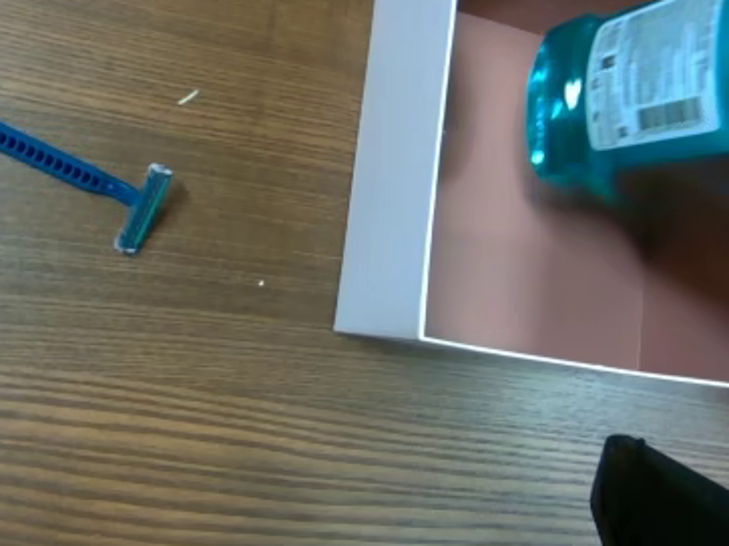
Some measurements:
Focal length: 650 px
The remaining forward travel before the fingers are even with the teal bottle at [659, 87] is 17.5 centimetres.
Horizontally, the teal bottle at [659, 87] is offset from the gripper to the right.
